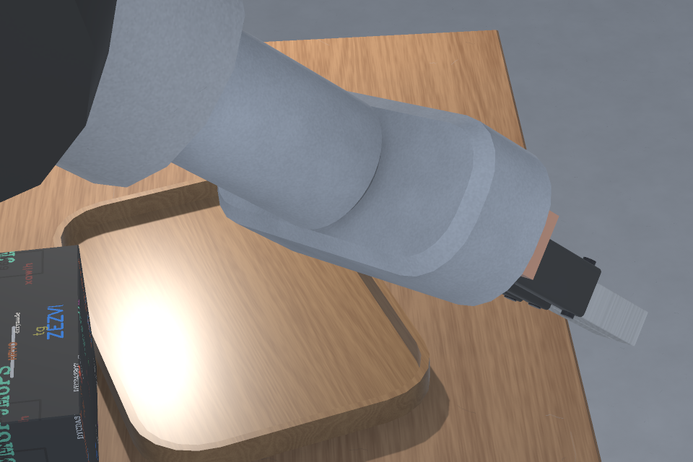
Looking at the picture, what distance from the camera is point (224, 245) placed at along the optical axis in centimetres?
124.9

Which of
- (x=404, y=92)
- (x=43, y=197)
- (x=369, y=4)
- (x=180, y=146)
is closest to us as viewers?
(x=180, y=146)

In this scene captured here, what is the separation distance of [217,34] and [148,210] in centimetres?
83.6

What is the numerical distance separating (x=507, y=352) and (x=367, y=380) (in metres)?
0.095

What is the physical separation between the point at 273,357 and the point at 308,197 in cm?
64.6

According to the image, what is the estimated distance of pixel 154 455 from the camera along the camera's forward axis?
1067mm

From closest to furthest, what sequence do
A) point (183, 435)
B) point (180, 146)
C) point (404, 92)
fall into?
point (180, 146), point (183, 435), point (404, 92)

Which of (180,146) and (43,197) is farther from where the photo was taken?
(43,197)

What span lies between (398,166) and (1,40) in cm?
15.1

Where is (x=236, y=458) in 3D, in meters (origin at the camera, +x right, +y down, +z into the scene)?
(-0.066, 0.136, 1.066)

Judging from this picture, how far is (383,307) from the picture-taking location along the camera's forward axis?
117.9cm

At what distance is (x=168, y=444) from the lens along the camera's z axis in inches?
41.71

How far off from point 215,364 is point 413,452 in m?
0.151

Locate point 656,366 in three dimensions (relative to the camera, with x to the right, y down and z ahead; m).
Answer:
(0.361, 0.158, 2.072)

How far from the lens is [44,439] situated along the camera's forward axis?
969mm

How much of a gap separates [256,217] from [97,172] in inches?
3.69

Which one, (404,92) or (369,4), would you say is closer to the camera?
(404,92)

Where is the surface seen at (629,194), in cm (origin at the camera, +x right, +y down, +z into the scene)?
(37.5, -4.8, 236.1)

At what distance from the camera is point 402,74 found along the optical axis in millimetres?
1439

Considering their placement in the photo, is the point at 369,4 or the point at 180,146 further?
the point at 369,4

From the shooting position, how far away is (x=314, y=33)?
274.6 centimetres

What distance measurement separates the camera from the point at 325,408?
110.5cm

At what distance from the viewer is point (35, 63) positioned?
0.400m
